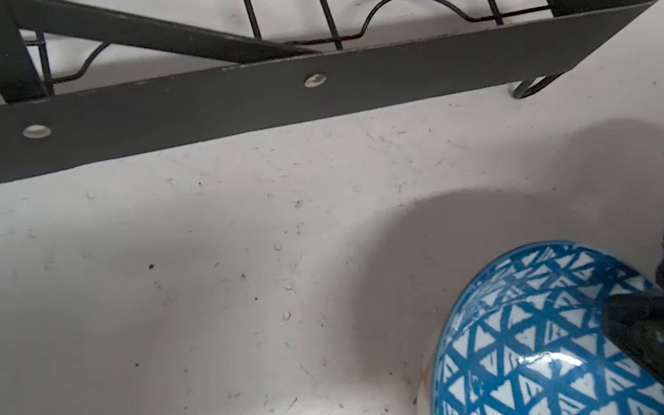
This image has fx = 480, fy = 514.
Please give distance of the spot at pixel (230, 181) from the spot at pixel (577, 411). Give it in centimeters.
18 centimeters
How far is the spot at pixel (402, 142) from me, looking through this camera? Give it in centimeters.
25 centimeters
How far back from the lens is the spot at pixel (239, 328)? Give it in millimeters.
203 millimeters
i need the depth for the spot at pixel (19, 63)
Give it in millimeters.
125 millimeters
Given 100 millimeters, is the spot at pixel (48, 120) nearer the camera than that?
Nope
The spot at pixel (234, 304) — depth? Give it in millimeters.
205 millimeters
